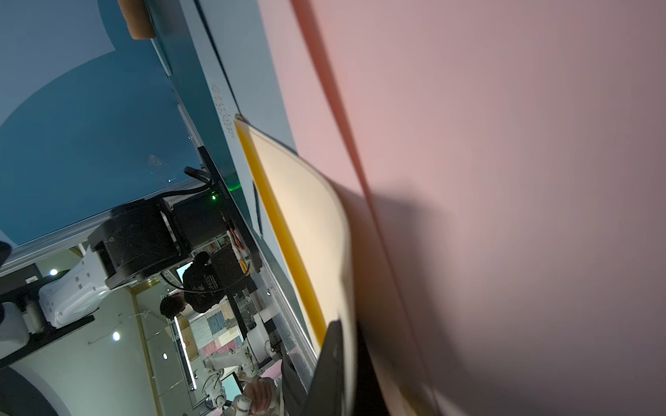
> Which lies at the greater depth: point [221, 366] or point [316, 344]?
Point [221, 366], it's more distant.
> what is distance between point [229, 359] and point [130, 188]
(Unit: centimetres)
My estimate is 68.6cm.
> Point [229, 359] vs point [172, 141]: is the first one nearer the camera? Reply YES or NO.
NO.
